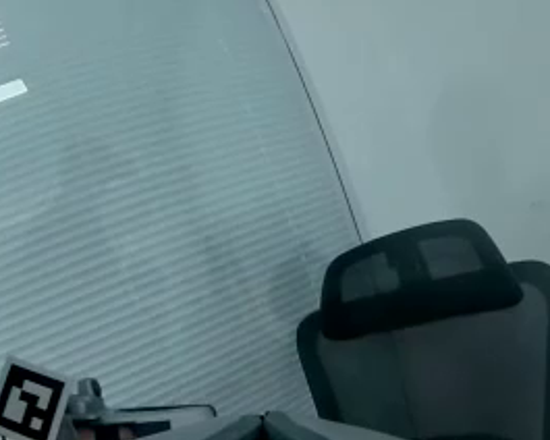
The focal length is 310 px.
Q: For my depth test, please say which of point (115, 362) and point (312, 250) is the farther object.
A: Point (312, 250)
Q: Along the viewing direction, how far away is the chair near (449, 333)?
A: 19.7 inches
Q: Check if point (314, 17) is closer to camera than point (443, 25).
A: No
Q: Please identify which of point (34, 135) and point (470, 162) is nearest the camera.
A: Point (34, 135)
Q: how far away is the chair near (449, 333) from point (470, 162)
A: 14.8 inches
